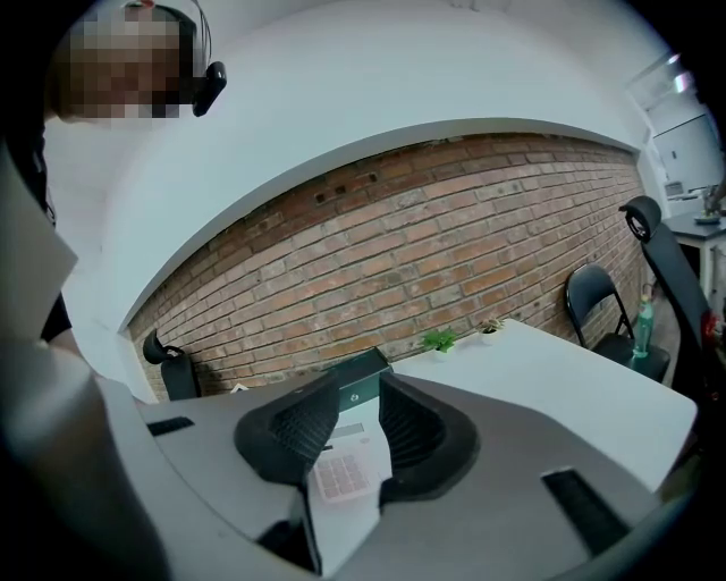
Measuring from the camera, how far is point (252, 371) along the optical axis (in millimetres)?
674

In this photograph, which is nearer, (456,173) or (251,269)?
(456,173)

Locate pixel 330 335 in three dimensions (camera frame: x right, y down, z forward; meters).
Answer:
(-0.122, 0.174, 0.616)

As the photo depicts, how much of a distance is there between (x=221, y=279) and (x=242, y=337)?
0.279 meters

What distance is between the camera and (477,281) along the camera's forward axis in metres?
0.553

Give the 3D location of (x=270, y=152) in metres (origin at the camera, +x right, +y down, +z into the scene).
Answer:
(-0.298, -0.436, 0.424)

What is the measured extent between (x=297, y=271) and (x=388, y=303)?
349 mm

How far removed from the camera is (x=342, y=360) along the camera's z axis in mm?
622

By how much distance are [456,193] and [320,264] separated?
0.561 m

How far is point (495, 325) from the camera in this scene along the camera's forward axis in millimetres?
425

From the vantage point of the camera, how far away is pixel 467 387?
340mm

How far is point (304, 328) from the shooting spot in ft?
2.048

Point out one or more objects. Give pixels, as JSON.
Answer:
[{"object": "calculator", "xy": [340, 471]}]

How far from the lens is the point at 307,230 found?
590 mm

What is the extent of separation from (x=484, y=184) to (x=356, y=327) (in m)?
0.734

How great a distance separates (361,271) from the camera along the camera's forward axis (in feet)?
1.922

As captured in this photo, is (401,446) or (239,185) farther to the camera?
(239,185)

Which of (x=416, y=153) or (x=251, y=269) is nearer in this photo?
(x=416, y=153)
